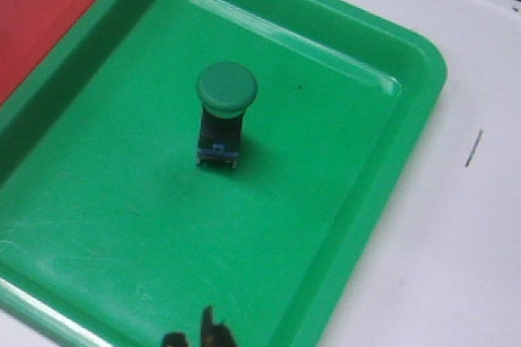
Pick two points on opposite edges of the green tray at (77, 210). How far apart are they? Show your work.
Real span: about 25.7 cm
Edge pixels: (21, 86), (360, 252)
Span in pixels = sqrt((360 - 21)^2 + (252 - 86)^2) = 377 px
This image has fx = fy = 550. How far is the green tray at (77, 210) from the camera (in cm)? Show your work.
Depth = focal length * real span / span in pixels = 550 * 25.7 / 377 = 37.5 cm
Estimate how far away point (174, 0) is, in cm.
47.0
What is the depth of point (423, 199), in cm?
40.0
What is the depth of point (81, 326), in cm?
32.7
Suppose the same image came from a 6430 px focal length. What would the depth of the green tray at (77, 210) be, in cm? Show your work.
Depth = focal length * real span / span in pixels = 6430 * 25.7 / 377 = 438.3 cm
